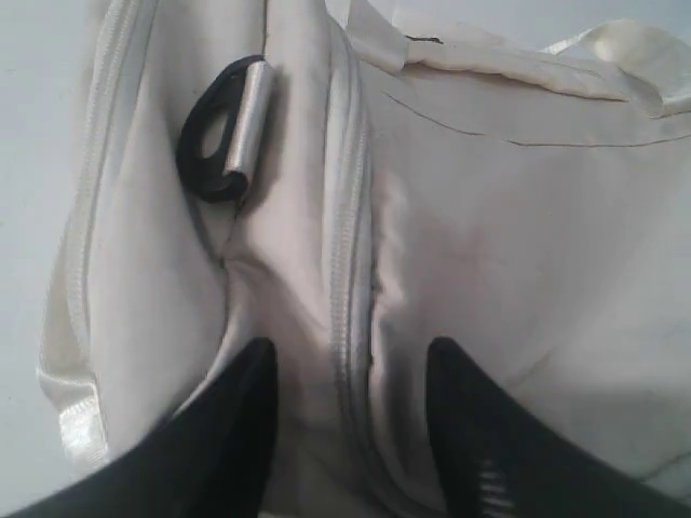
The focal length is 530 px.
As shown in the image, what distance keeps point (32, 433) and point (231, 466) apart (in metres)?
0.189

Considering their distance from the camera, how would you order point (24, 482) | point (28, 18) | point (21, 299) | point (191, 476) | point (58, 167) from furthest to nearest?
point (28, 18), point (58, 167), point (21, 299), point (24, 482), point (191, 476)

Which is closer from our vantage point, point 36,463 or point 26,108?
point 36,463

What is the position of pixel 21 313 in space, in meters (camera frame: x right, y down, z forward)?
(-0.153, 0.037, 0.254)

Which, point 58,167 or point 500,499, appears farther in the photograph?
point 58,167

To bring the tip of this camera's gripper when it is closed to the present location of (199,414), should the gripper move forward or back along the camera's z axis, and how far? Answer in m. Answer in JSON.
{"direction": "back", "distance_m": 0.036}

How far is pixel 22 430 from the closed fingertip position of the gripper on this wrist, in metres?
0.178

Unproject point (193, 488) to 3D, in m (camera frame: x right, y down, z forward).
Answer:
(-0.018, 0.031, 0.065)

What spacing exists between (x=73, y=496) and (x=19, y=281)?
0.239 m

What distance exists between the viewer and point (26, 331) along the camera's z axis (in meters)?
0.249

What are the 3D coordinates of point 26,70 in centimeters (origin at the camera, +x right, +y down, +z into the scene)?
(-21.4, -11.1, 36.1)

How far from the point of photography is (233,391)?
0.091 metres

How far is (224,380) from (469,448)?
0.043 meters

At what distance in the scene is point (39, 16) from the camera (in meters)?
0.399

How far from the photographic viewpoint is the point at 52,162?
1.043 ft

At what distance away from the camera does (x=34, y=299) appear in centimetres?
26.0

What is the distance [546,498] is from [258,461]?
5.5 centimetres

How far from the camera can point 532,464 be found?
70 mm

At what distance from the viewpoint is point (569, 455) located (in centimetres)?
7.3

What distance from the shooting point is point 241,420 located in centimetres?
8.6

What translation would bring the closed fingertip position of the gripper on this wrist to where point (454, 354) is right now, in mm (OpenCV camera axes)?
(20, -8, -15)

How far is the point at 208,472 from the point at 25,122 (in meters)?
0.336

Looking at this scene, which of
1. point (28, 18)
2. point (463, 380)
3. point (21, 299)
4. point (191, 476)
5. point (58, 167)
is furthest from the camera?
point (28, 18)

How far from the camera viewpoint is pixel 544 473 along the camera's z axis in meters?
0.068

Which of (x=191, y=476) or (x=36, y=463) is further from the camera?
(x=36, y=463)

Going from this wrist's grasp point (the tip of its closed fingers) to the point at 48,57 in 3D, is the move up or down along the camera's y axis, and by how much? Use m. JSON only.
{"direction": "up", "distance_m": 0.156}
